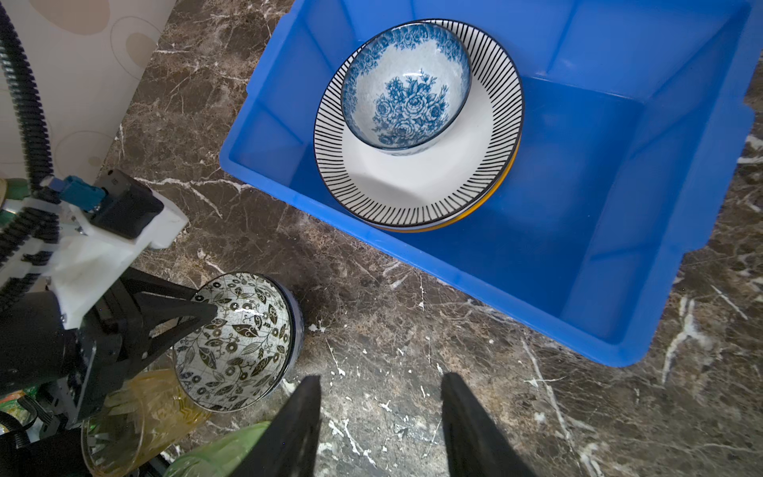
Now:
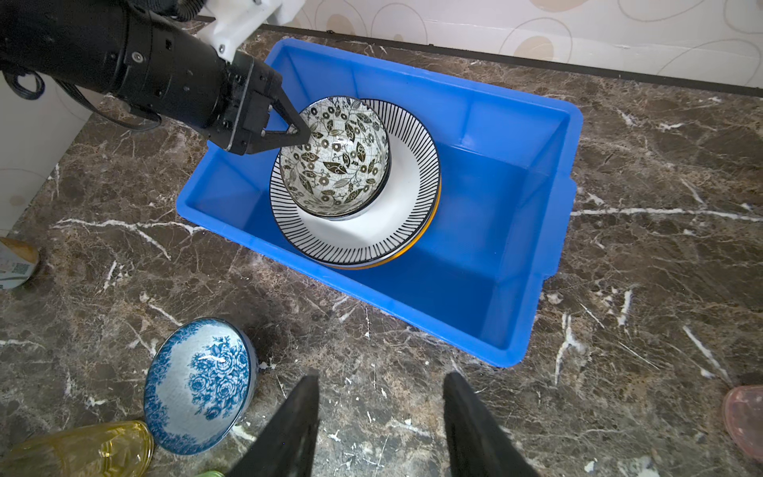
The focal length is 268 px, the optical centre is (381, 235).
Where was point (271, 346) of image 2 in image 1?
[320, 309]
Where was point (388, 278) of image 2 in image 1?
[450, 243]
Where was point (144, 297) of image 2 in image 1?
[201, 254]
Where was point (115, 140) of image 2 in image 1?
[166, 96]
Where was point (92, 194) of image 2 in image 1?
[151, 153]
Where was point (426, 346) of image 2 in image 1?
[490, 323]
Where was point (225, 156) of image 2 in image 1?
[266, 104]
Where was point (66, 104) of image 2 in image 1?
[121, 61]
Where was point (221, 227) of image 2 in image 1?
[264, 183]
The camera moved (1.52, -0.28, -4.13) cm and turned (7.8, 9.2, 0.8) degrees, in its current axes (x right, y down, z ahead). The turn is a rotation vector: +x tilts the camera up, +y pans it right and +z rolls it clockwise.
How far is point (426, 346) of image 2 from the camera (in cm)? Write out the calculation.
In image 1: (490, 323)
Lens distortion: small
With the camera's turn undone = (490, 323) rotated by (-7.8, -9.2, -0.8) degrees = (448, 358)
Disparity in x = 448 - 426 = 22 px
Pixels from centre = 448 - 381 = 67 px
Depth = (focal length * move right - pixels from centre * move ahead) / disparity = (268 * 1.52 - 67 * (-4.13)) / 22 = (407.36 - (-276.71)) / 22 = 684.07 / 22 = 31.1 cm
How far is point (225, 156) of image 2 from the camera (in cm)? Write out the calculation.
In image 1: (266, 104)
Lens distortion: small, but non-square pixels can throw off triangulation
Depth ≈ 31.2 cm
